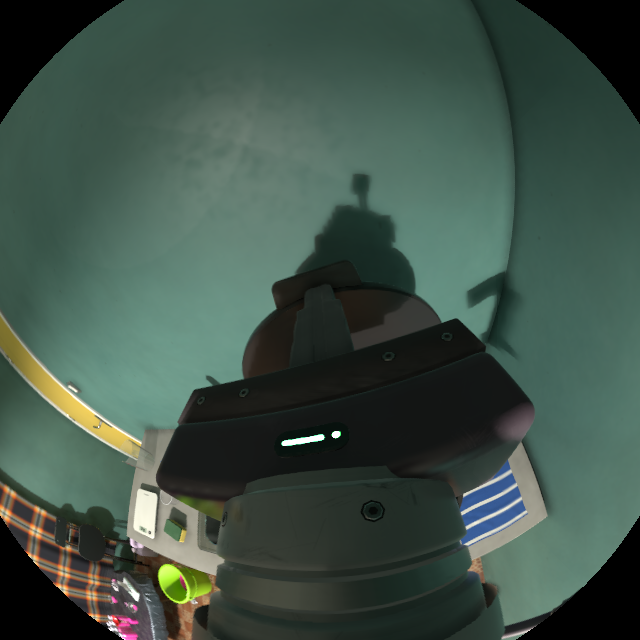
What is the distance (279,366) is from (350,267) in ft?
0.425

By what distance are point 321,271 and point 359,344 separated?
3.54 inches

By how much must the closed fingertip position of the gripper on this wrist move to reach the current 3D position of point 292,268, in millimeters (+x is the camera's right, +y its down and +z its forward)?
(-51, -76, 213)

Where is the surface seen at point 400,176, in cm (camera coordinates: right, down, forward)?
(13.1, -23.4, 30.1)

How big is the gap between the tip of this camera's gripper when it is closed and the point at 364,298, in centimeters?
3.7

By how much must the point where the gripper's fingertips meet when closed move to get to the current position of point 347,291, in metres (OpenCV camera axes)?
(0.021, -0.007, -0.002)

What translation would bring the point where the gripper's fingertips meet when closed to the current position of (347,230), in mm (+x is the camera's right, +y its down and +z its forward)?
(45, -135, 175)

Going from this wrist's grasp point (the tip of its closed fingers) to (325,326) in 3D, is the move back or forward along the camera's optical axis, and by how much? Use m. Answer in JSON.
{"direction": "back", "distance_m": 0.067}

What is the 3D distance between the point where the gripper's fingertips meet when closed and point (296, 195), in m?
0.222

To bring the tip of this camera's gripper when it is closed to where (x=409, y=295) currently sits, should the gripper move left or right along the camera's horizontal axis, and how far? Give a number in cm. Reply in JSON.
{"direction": "right", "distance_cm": 7.9}

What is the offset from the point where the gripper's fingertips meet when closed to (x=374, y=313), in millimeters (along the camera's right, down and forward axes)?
(48, 11, 16)

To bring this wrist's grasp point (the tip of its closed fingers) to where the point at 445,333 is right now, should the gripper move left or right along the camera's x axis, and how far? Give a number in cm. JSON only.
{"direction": "right", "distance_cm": 4.0}

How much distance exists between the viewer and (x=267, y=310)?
453mm

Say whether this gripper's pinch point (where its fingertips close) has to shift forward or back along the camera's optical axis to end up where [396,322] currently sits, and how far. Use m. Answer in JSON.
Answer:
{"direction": "forward", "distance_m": 0.026}

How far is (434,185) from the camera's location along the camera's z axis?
1.015 ft

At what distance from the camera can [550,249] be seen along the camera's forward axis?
0.864ft

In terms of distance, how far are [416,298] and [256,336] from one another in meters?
0.153

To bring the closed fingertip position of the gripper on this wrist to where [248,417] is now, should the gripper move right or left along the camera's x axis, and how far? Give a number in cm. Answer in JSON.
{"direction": "left", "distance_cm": 2.3}

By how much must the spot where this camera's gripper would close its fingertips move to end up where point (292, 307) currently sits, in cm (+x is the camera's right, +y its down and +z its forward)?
(-2.4, 0.6, 0.3)

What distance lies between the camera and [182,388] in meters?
0.616
